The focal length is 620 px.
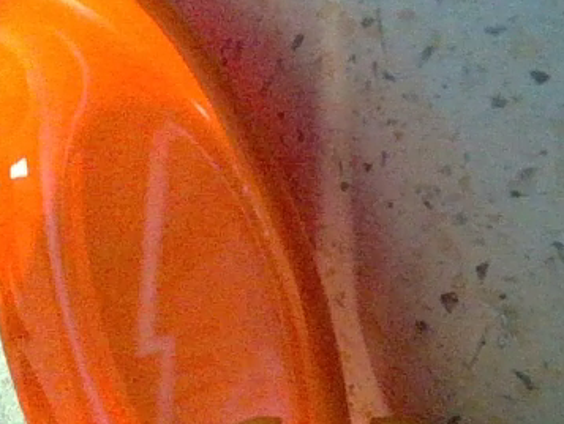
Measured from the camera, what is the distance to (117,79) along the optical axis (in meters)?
0.12

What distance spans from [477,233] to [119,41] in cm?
7.5

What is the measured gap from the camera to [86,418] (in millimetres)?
170

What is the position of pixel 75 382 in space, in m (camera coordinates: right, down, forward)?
(-0.056, 0.047, 0.172)

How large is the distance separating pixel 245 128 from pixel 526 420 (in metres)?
0.05

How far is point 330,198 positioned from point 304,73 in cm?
1.9

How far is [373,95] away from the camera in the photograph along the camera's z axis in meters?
0.08

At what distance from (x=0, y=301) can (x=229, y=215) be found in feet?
0.36

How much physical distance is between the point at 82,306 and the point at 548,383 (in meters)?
0.12

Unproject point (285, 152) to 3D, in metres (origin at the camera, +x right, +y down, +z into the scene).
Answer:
(0.001, -0.010, 0.100)

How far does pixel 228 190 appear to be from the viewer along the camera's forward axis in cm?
10.6

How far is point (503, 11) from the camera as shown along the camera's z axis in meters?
0.07

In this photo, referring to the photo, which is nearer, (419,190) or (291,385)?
(419,190)

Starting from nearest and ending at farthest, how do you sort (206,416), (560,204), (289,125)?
(560,204) → (289,125) → (206,416)

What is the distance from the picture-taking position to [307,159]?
0.316 feet

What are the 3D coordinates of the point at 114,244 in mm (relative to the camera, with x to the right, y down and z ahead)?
(-38, 7, 144)

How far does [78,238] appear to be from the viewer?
157mm

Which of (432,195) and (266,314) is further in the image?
(266,314)

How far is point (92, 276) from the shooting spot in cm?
15.6

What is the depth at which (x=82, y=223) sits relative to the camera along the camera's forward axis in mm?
153

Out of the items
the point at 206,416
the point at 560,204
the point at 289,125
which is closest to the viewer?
the point at 560,204

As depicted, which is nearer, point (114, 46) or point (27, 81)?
point (114, 46)

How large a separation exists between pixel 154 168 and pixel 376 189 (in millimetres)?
53
